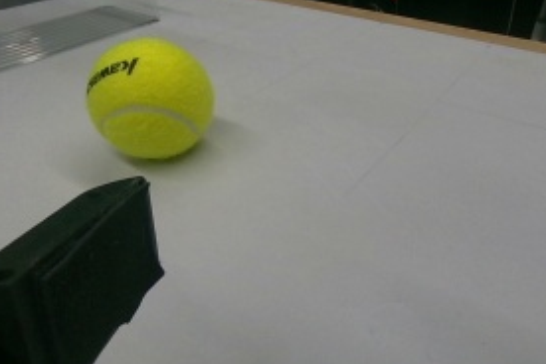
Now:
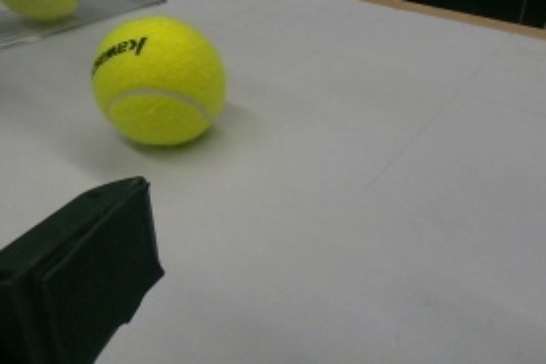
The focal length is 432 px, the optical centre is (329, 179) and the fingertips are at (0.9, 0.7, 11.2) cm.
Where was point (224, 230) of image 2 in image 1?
[213, 237]
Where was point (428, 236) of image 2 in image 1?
[408, 240]
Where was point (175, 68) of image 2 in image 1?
[164, 86]
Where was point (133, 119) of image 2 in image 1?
[126, 135]
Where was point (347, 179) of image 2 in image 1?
[329, 186]
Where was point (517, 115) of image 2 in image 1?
[493, 122]
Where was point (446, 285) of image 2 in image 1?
[428, 288]
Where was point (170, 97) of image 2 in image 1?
[160, 113]
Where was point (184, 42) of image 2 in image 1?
[174, 62]
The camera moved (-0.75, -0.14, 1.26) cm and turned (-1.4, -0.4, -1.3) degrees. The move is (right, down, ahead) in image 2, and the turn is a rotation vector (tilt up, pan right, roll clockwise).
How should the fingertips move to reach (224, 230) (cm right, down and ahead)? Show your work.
Match in image 1: (213, 237)
Lens distortion: small
Without the rotation = (213, 237) rotated by (1.4, 0.4, 1.3) degrees = (215, 224)
Parallax in x = 215 - 224 = -9 px, too small to triangulate
Estimated depth ≈ 18.8 cm
Right of the camera = (x - centre x) × depth / focal length = (224 - 329) × 18.8 / 432 = -4.6 cm
Down from the camera = (y - centre y) × depth / focal length = (230 - 179) × 18.8 / 432 = 2.2 cm
Offset = (right, down, depth) - fingertips = (-4.6, 2.2, 18.8) - (0.9, 0.7, 11.2) = (-5.5, 1.5, 7.6) cm
If I closed now, would that point be between the fingertips? no
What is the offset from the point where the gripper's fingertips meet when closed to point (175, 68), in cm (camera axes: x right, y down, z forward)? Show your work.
Match in image 1: (164, 86)
Lens distortion: small
Without the rotation = (164, 86) rotated by (1.4, 0.4, 1.3) degrees = (169, 71)
Parallax in x = 169 - 175 = -6 px, too small to triangulate
Estimated depth ≈ 20.1 cm
Right of the camera = (x - centre x) × depth / focal length = (175 - 329) × 20.1 / 432 = -7.2 cm
Down from the camera = (y - centre y) × depth / focal length = (68 - 179) × 20.1 / 432 = -5.2 cm
Offset = (right, down, depth) - fingertips = (-7.2, -5.2, 20.1) - (0.9, 0.7, 11.2) = (-8.1, -5.9, 8.9) cm
If I closed now, would that point be between the fingertips? no
